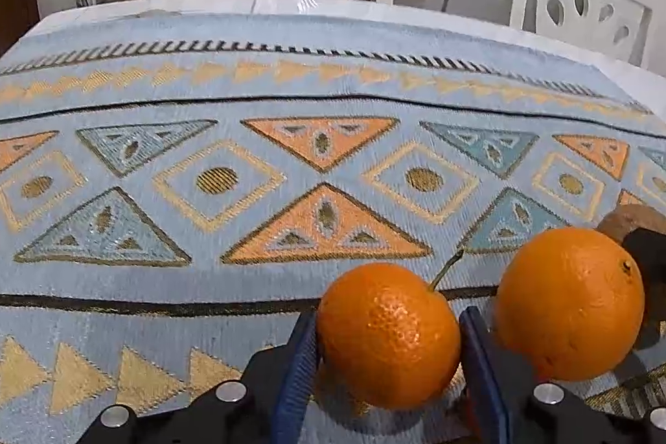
Judged by distance to the camera, the smaller orange at pixel (x=389, y=334) versus the patterned cloth at pixel (x=122, y=211) is closer.
Compared with the smaller orange at pixel (x=389, y=334), the patterned cloth at pixel (x=122, y=211) sits to the left in the photo.
The way the smaller orange at pixel (x=389, y=334) must go, vertically in the frame, to land at the patterned cloth at pixel (x=122, y=211) is up.
